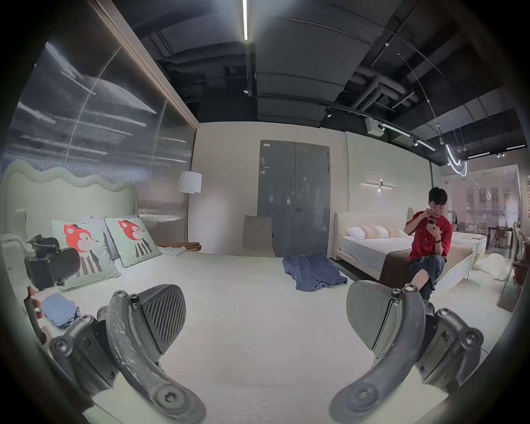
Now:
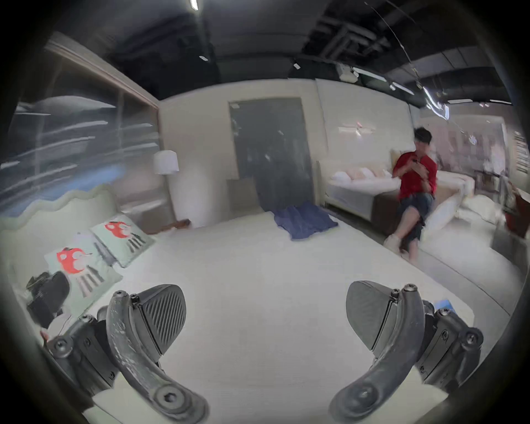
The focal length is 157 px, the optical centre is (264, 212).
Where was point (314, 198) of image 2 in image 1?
[327, 251]
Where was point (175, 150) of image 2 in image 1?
[201, 172]
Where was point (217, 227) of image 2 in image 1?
[226, 258]
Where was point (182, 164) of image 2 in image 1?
[205, 189]
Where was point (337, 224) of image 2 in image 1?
[345, 281]
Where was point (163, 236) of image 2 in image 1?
[171, 251]
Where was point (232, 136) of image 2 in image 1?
[259, 174]
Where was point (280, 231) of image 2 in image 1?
[287, 277]
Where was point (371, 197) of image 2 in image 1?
[383, 255]
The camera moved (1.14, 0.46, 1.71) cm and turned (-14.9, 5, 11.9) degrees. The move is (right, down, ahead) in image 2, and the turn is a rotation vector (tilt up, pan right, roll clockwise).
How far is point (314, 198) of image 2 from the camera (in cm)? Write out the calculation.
In image 1: (327, 251)
Lens distortion: small
Corrected for the turn = (327, 251) rotated by (14.9, -5, -11.9) degrees = (313, 197)
Disparity in x = 313 - 314 = -1 px, too small to triangulate
Depth by eye ~ 314.0 cm
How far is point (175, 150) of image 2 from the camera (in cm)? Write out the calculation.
In image 1: (201, 172)
Lens distortion: too large to triangulate
Depth by eye ~ 245.2 cm
